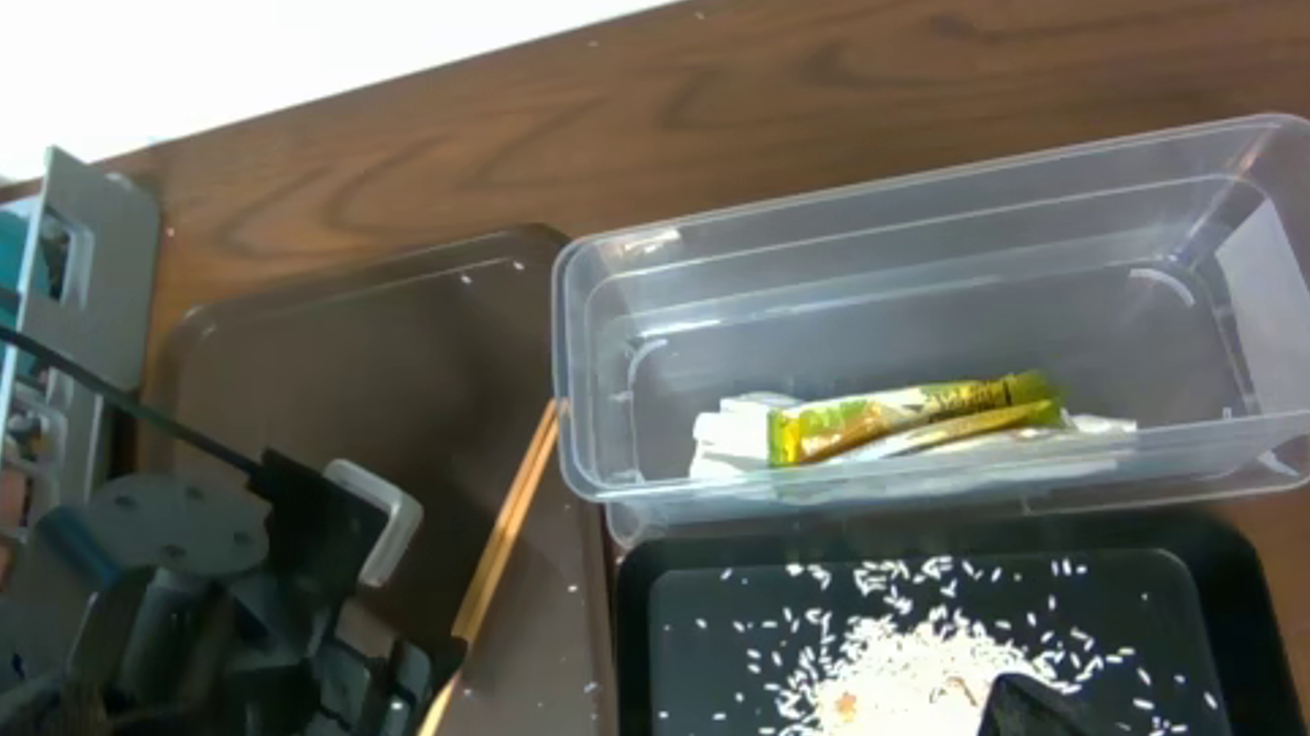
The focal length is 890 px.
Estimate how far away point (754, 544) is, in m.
0.454
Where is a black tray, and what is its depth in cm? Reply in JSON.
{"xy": [1199, 631], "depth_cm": 38.1}
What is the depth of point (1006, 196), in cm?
40.4
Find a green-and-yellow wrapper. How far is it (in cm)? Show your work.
Location: (830, 427)
Opposite edges: (771, 441), (1044, 380)
Apparent size = √((1044 - 771)² + (441 - 380)²) = 280 px
Physical size ≈ 12.7 cm
Depth = focal length × physical size / apparent size = 890 × 12.7 / 280 = 40.4 cm
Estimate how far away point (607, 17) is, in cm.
60.2
